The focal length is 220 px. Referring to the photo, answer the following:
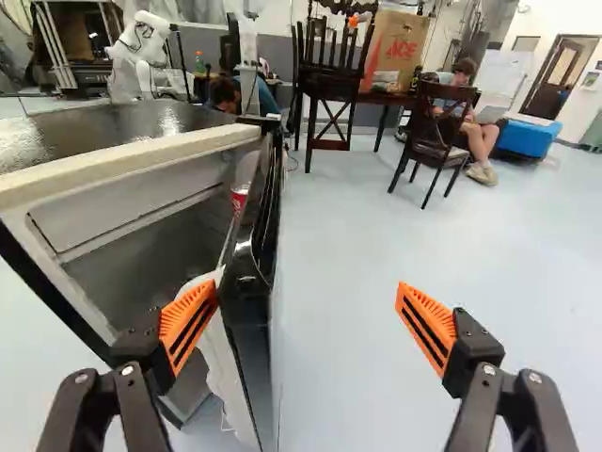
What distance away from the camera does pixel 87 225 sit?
356mm

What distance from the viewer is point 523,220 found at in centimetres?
194.1

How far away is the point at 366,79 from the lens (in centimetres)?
208.2

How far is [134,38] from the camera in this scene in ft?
5.734

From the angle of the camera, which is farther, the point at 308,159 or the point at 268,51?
the point at 268,51

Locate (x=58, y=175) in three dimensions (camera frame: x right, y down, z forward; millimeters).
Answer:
(-290, -68, 252)

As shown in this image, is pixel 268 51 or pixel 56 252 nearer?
pixel 56 252

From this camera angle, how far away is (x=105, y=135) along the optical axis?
363 mm

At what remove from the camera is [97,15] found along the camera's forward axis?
326.1 centimetres

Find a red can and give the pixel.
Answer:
[238,197]

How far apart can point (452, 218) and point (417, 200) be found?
34.3 centimetres

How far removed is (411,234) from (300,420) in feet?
4.395

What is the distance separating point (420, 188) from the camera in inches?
89.64

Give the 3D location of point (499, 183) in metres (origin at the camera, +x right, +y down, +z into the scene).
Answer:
(2.215, -0.602, 2.612)

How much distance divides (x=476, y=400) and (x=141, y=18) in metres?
2.737

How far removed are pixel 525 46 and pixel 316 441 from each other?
8.925 m

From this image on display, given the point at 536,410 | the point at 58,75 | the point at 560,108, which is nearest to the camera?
the point at 536,410

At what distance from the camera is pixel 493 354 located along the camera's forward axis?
10.7 cm
